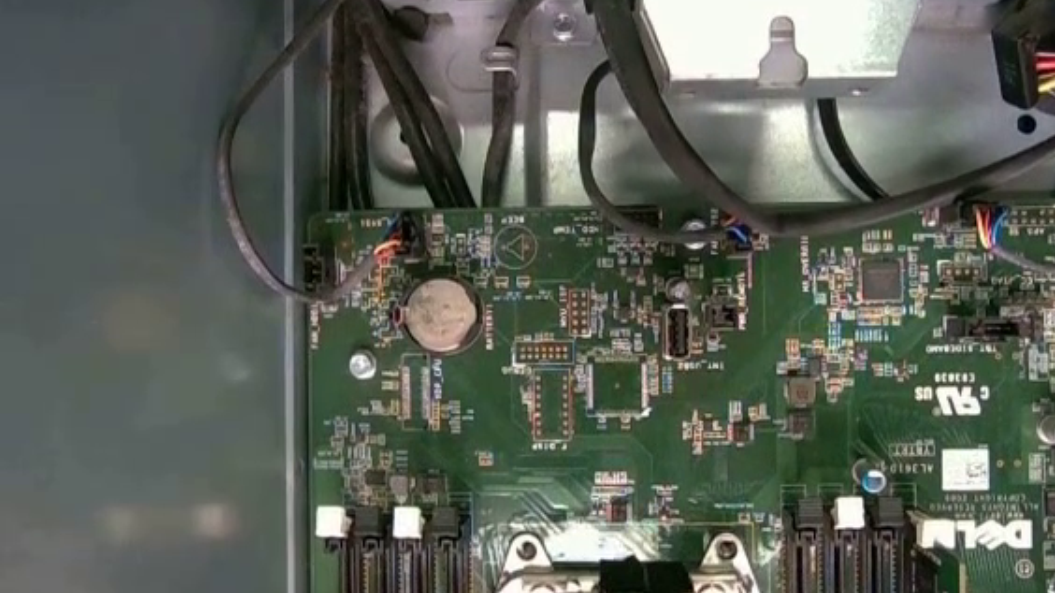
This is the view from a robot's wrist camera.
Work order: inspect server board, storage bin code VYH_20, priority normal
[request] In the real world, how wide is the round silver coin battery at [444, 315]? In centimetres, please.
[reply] The round silver coin battery at [444, 315] has a width of 2.2 cm.
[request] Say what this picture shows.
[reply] It shows a green Dell circuit board inside a metal case, with dark cables running along its top edge.
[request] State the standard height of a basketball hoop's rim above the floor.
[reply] 10 feet (about 3.05 m)
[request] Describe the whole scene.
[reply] A green circuit board with a round silver battery, small chips and connectors sits in a metal case. Thick black cables and a few coloured wires run across the top, and black slots with black and white latches line the bottom. The left side of the view is a plain, blurry grey surface.
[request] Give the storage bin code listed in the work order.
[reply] VYH_20
